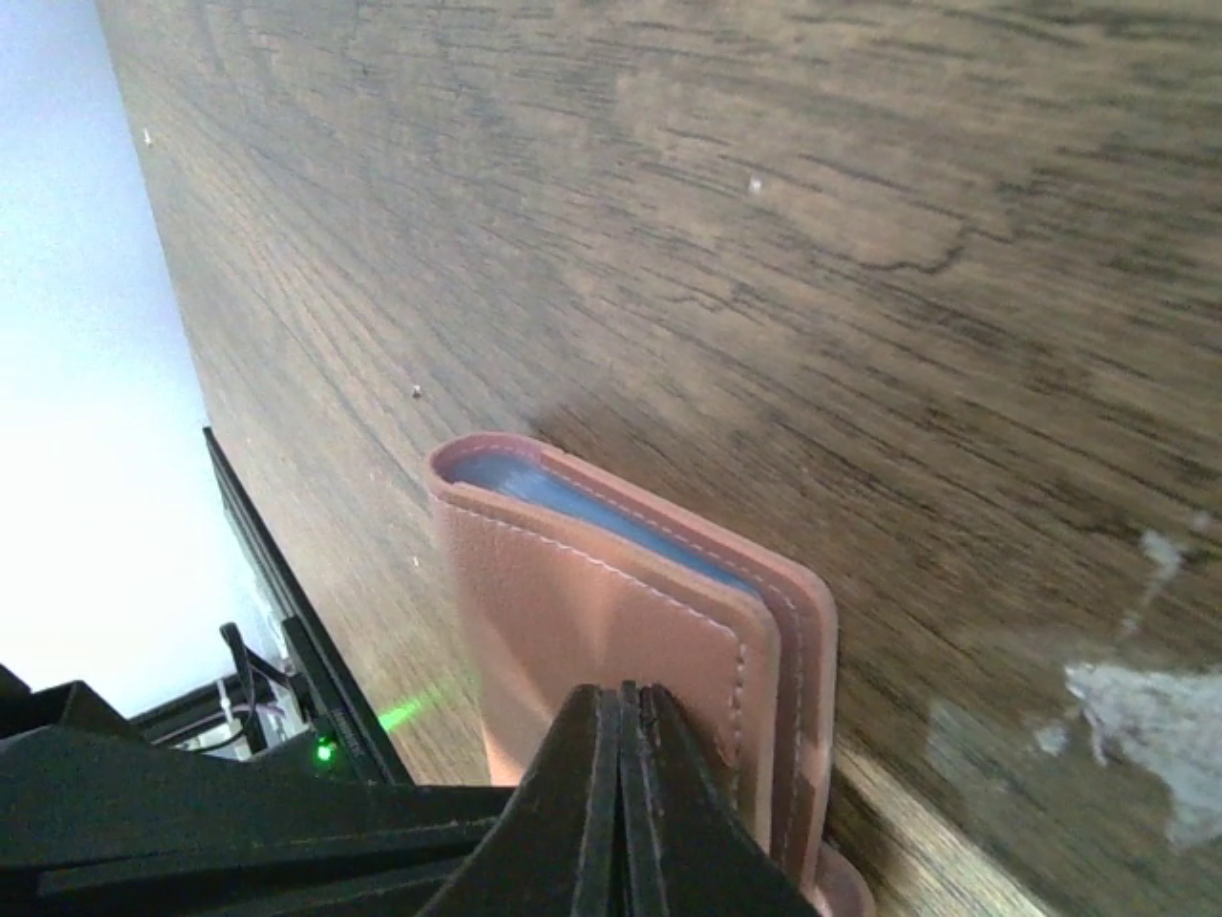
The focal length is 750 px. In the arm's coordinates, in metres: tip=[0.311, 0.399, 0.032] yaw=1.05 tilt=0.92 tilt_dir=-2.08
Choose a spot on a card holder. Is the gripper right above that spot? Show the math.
Card holder: pixel (587, 581)
Where the gripper would land: (633, 719)
Error right in the image ≈ -0.012 m
Error up in the image ≈ 0.014 m
Image right, in the arm's axes = (cos(yaw), sin(yaw)) = (cos(1.05), sin(1.05)) = (0.498, 0.867)
Image up, in the arm's axes = (-sin(yaw), cos(yaw)) = (-0.867, 0.498)
Move = error right * image right + error up * image up = -0.012 * (0.498, 0.867) + 0.014 * (-0.867, 0.498) = (-0.018, -0.003) m
Goal = tip + move = (0.311, 0.399) + (-0.018, -0.003) = (0.293, 0.396) m
Length of the move = sqrt((-0.018)^2 + (-0.003)^2) = 0.018 m
Lined up (within 0.02 m)? 0.018 < 0.02, so yes
